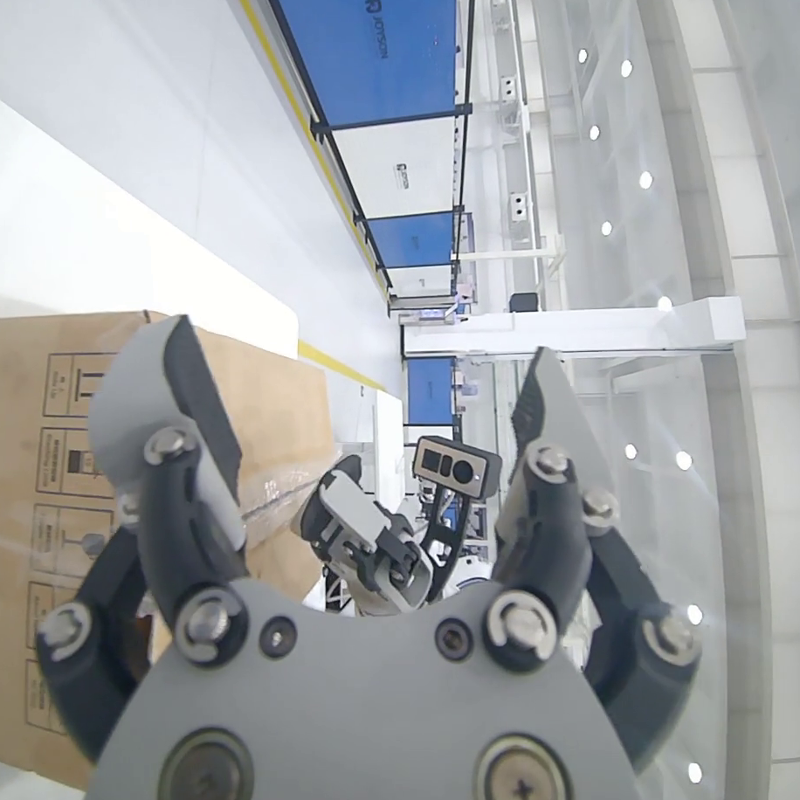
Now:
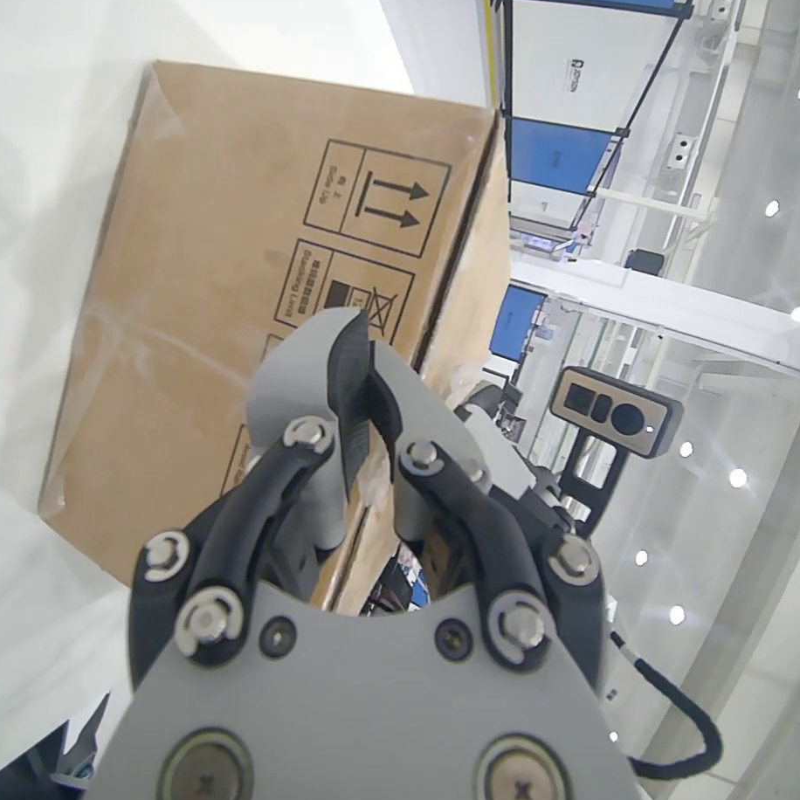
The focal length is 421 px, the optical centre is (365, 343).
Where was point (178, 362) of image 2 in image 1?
out of view
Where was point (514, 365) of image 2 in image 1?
[450, 429]
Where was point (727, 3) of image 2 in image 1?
[511, 85]
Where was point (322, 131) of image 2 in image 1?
[44, 349]
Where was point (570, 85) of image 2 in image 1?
[403, 184]
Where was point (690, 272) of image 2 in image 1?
[563, 299]
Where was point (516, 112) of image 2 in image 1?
[369, 215]
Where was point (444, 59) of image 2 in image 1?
[289, 192]
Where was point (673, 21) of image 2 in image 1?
[460, 118]
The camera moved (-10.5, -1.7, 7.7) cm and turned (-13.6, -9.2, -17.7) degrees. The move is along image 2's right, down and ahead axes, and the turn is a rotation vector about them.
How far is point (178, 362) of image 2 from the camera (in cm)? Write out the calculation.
Same point in image 1: out of view, so can't triangulate
Estimated depth ~ 17.7 cm
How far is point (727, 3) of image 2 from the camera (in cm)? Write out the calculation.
Same point in image 1: (511, 85)
Lens distortion: too large to triangulate
Estimated depth ~ 398.8 cm
